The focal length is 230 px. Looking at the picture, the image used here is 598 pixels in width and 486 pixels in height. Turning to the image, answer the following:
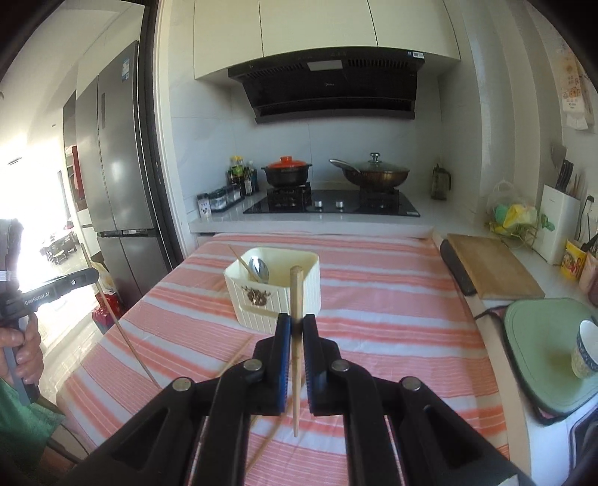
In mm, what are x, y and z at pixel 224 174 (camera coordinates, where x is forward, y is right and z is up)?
(1236, -414, 494)

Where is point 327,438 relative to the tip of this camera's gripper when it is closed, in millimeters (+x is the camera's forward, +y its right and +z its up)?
(113, 44, -211)

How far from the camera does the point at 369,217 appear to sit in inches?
32.55

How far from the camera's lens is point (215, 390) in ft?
0.21

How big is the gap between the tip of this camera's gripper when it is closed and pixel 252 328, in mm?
348

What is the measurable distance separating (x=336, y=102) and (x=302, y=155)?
0.39m

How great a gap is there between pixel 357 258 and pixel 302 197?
51.7 cm

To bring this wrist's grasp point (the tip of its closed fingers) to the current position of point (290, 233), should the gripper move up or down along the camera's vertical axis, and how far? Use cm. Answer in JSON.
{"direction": "up", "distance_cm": 12.9}

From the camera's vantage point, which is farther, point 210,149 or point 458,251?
point 210,149

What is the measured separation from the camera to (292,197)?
1.06 m

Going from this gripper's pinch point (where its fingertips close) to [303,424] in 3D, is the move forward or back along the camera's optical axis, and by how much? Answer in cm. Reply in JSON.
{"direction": "forward", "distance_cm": 13.7}

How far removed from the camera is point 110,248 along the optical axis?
1.22 m

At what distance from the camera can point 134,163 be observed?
2.724ft

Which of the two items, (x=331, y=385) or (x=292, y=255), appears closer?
(x=331, y=385)

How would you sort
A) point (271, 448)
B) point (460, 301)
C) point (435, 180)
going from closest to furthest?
point (271, 448)
point (460, 301)
point (435, 180)

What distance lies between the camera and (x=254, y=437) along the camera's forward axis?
249mm

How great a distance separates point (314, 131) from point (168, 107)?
803mm

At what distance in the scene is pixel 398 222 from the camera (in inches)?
29.86

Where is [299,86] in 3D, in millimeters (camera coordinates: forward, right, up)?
(917, 20, 863)

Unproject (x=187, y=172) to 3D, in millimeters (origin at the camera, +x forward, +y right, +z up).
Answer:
(927, -501, 400)

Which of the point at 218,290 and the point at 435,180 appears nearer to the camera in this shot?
the point at 218,290

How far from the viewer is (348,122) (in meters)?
1.10

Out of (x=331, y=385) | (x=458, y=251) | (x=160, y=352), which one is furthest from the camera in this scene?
(x=458, y=251)

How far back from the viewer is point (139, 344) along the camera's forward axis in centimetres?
40.8

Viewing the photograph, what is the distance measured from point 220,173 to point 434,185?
1195 millimetres

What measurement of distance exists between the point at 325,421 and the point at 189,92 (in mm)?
1294

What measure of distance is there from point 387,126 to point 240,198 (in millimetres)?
929
